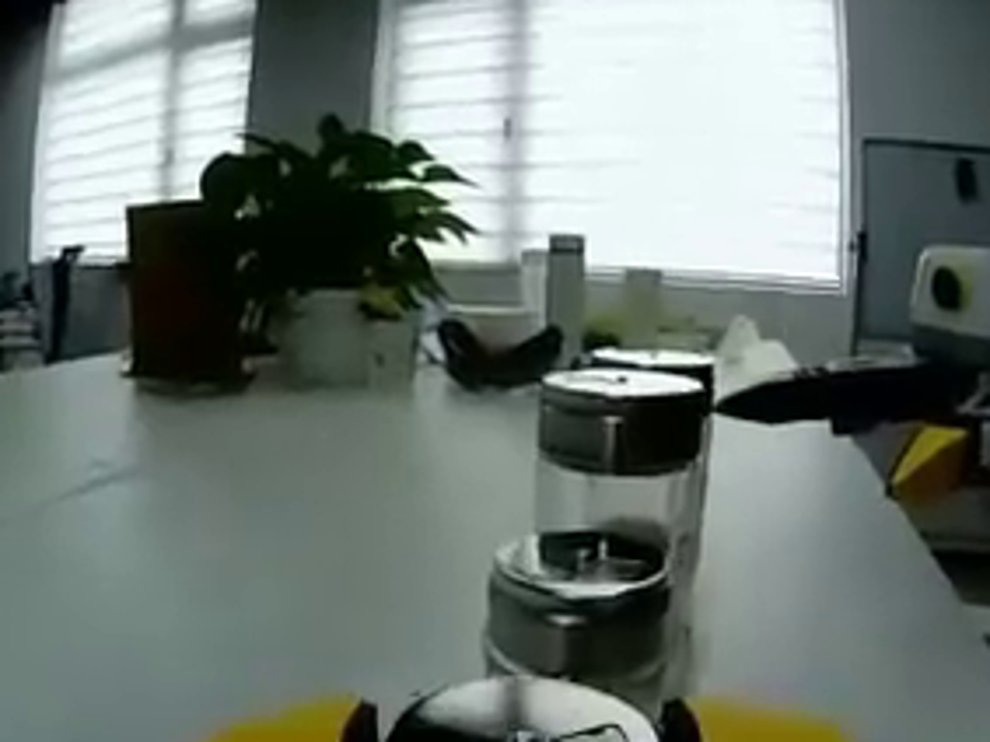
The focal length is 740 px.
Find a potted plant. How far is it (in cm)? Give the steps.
Pixel: (337, 222)
Edges: (238, 281), (451, 210)
Size in pixels = sqrt((451 - 238)^2 + (281 - 210)^2) = 225 px
Actual size: about 30.4 cm
Depth = focal length * actual size / size in pixels = 740 * 30.4 / 225 = 100.0 cm
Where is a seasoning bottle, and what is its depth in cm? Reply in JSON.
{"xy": [578, 596], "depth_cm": 15.8}
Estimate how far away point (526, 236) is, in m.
2.544
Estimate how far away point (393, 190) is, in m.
0.944
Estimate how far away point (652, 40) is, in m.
2.311
